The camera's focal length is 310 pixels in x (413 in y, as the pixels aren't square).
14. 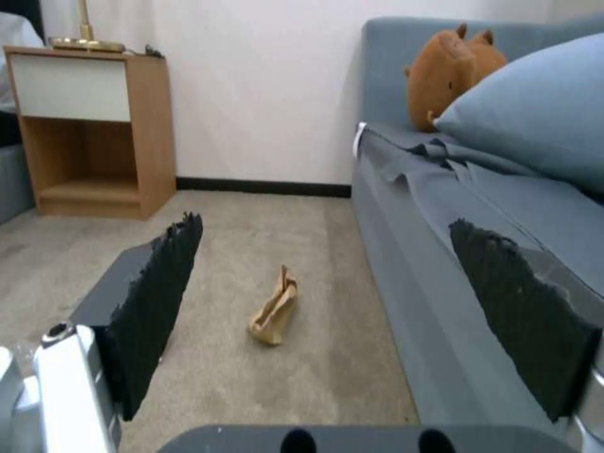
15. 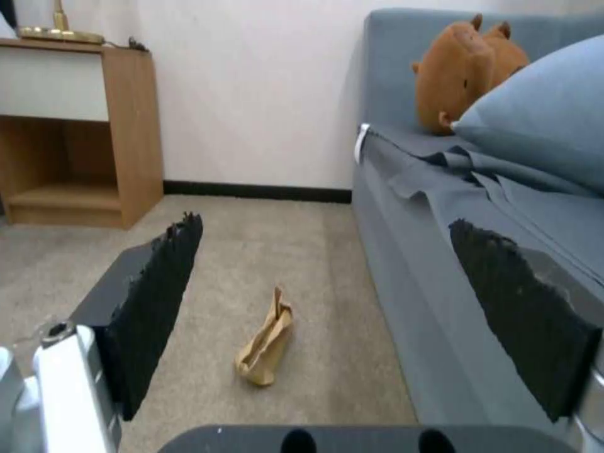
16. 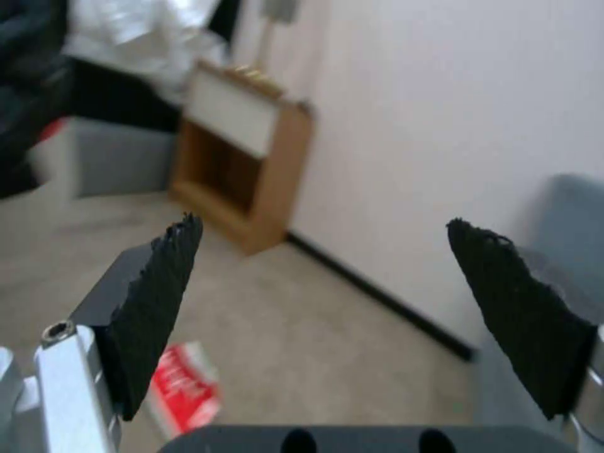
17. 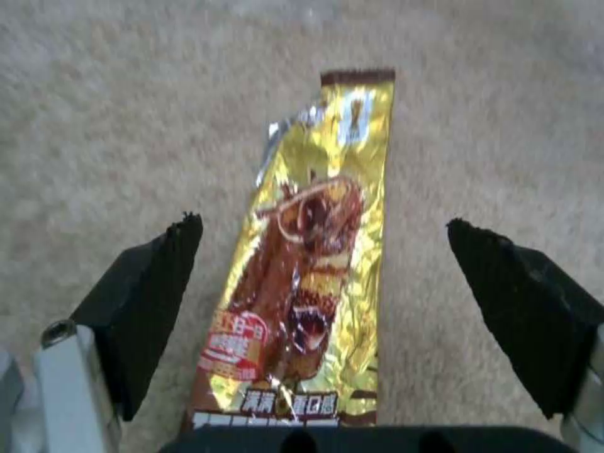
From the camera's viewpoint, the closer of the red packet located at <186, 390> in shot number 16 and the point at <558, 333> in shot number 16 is the point at <558, 333> in shot number 16.
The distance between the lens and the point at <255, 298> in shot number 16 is 94.1 cm.
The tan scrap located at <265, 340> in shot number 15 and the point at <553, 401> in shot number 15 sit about 55.8 cm from each other.
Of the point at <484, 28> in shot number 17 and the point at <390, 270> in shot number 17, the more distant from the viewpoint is the point at <484, 28> in shot number 17.
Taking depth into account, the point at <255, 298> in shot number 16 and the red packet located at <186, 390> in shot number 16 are 40.1 cm apart.
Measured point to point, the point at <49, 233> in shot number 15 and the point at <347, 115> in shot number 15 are 111.9 cm apart.
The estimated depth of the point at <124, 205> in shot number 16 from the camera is 105.6 cm.
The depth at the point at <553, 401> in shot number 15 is 7.9 cm.
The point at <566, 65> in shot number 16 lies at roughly 98.4 cm from the camera.
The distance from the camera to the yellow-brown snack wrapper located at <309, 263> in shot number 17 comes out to 15.3 cm.
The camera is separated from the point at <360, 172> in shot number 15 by 94.9 cm.
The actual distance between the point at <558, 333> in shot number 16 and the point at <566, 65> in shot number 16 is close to 126.5 cm.
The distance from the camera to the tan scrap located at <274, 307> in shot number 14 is 69.8 cm.
